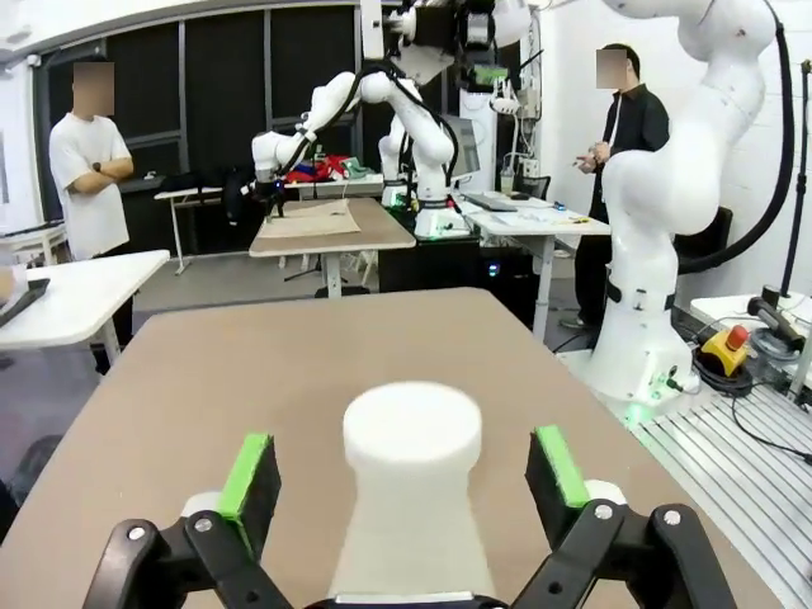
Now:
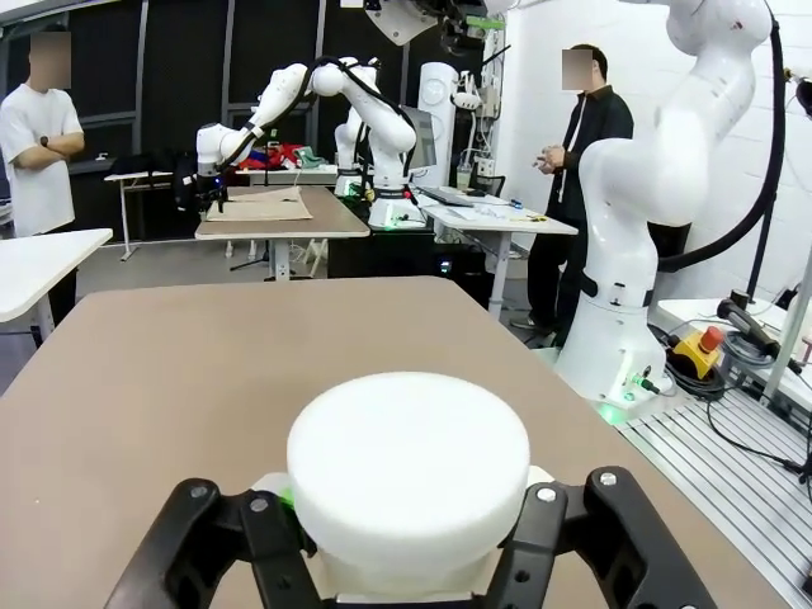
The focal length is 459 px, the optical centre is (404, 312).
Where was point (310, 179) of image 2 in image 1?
[358, 189]
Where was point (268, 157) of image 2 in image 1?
[315, 170]
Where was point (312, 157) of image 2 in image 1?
[359, 168]
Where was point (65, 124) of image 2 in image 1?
[113, 150]
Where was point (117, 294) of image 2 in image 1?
[181, 316]
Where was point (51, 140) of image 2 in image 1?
[103, 165]
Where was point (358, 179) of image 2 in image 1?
[403, 189]
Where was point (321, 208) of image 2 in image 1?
[369, 220]
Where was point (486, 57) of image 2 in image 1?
[523, 60]
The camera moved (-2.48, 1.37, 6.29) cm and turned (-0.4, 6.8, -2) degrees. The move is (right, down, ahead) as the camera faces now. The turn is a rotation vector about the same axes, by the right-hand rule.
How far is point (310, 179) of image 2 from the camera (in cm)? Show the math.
In image 1: (358, 189)
Lens distortion: small
With the camera's turn undone = (358, 189) rotated by (0.4, -6.8, 2) degrees = (306, 181)
Parallax in x = 306 - 310 = -4 px, too small to triangulate
Estimated depth ~ 339.9 cm
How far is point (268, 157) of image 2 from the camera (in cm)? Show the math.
In image 1: (315, 170)
Lens distortion: too large to triangulate
Estimated depth ~ 340.6 cm
